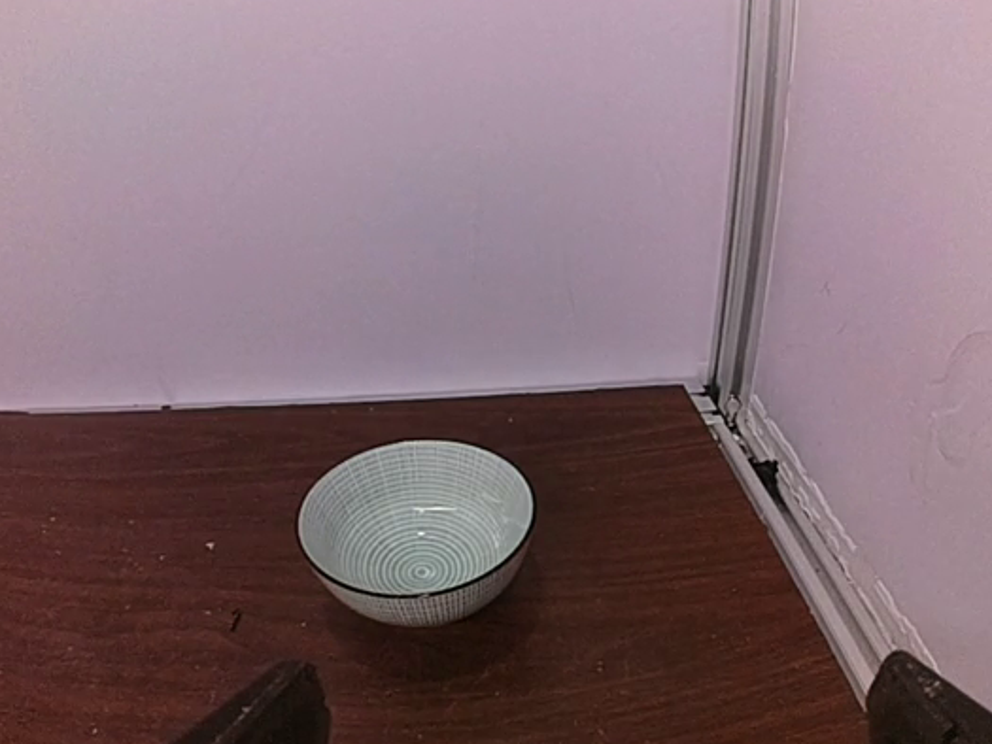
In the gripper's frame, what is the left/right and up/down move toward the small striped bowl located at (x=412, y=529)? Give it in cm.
8.9cm to the left, 11.6cm down
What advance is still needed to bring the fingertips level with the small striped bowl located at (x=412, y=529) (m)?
~0.187m
